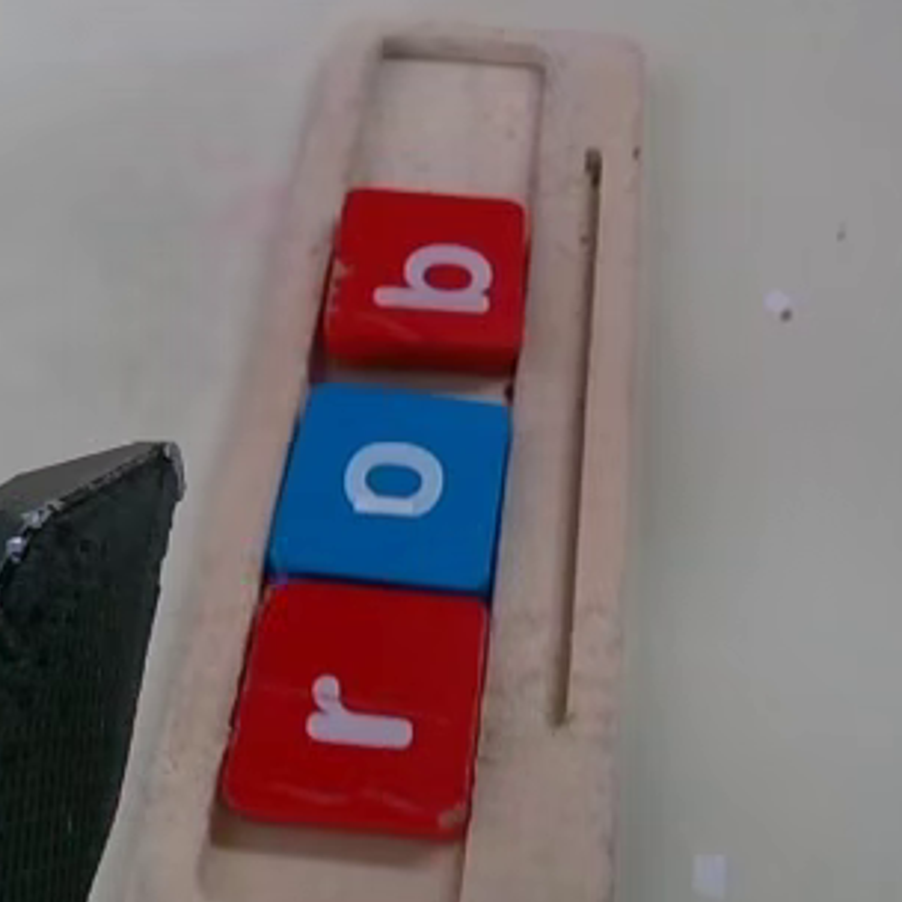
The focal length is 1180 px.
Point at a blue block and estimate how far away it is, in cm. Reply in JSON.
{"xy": [396, 470], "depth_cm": 16.8}
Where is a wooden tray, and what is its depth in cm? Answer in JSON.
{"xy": [434, 105], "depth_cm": 21.5}
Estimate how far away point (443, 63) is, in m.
0.219
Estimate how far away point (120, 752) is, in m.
0.087
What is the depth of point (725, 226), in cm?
20.3
